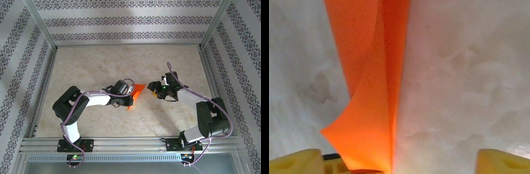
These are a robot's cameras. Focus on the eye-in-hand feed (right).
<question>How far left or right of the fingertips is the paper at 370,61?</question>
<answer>1.6 centimeters left.</answer>
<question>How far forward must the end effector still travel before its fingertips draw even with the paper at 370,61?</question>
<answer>9.2 centimeters.</answer>
